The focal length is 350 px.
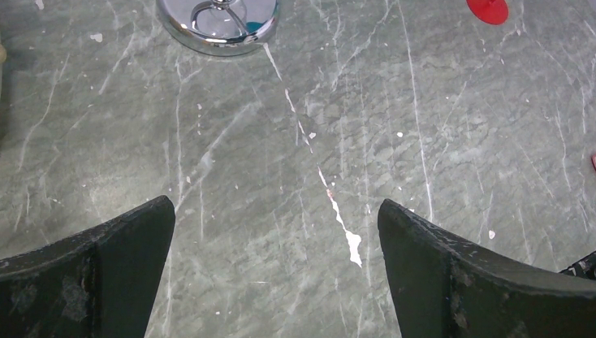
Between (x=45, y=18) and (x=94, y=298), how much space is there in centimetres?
40.2

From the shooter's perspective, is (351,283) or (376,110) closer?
(351,283)

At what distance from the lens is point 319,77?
0.427 metres

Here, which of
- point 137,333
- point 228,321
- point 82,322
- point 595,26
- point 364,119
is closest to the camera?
point 82,322

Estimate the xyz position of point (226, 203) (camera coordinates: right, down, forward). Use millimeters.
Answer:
(-72, 35, 354)

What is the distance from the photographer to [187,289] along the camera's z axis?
0.321 meters

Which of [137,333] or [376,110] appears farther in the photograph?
[376,110]

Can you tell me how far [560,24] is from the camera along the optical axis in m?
0.576

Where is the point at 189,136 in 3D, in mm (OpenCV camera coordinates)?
(-114, -35, 365)

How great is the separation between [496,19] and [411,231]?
56.7 cm

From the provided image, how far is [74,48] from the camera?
14.22 inches

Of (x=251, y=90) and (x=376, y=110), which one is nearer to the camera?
(x=251, y=90)

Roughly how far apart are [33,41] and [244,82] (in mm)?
223

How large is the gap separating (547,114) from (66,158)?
1.999ft

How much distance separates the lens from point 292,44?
43.2cm

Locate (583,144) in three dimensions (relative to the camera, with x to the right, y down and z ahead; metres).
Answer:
(0.407, -0.036, 0.504)

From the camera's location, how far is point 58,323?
0.074 metres

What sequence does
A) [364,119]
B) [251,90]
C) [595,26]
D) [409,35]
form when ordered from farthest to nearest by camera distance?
[595,26], [409,35], [364,119], [251,90]

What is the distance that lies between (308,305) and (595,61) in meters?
0.604

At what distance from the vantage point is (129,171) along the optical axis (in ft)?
1.112

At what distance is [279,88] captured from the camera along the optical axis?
409 millimetres

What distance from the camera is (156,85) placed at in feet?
1.220

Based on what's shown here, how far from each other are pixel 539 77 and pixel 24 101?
26.02 inches
